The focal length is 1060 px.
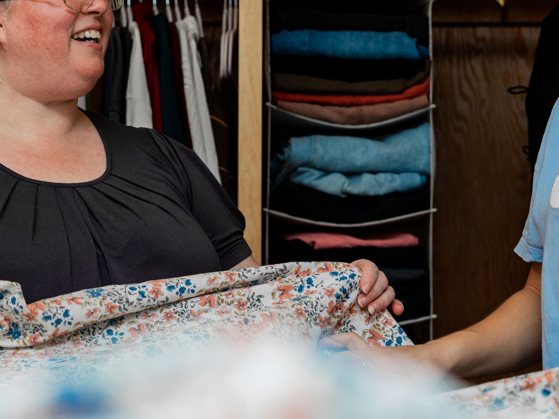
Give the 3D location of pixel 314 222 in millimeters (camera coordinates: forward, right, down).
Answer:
(2188, 71, 27)

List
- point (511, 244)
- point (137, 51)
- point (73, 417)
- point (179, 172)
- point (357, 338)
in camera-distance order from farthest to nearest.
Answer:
point (511, 244) > point (137, 51) > point (179, 172) > point (357, 338) > point (73, 417)

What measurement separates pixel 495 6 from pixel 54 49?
1.44m

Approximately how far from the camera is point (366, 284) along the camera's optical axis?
4.25 feet

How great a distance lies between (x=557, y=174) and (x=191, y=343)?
502mm

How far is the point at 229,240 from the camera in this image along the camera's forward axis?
1527mm

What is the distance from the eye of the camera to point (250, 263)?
5.02 feet

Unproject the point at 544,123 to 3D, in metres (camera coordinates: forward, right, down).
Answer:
(2.16, 0.53, -0.17)

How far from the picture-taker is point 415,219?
2.30 metres

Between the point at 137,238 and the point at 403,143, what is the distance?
39.0 inches

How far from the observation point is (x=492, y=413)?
737 millimetres

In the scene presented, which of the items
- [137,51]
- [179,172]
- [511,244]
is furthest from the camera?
[511,244]

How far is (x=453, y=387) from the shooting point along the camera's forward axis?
1.14 metres

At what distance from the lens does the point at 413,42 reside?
7.39 feet

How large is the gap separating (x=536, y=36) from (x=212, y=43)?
0.78m

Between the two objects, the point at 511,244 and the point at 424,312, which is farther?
the point at 511,244

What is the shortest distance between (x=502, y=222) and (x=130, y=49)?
1.03 metres

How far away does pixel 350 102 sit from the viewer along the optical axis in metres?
2.23

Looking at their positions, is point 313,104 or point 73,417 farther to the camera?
point 313,104

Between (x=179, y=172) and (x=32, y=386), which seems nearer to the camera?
(x=32, y=386)

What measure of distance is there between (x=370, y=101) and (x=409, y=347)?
1.12m

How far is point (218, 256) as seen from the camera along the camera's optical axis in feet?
4.94

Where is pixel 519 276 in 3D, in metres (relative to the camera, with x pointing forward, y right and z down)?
(2.61, 0.59, 0.16)
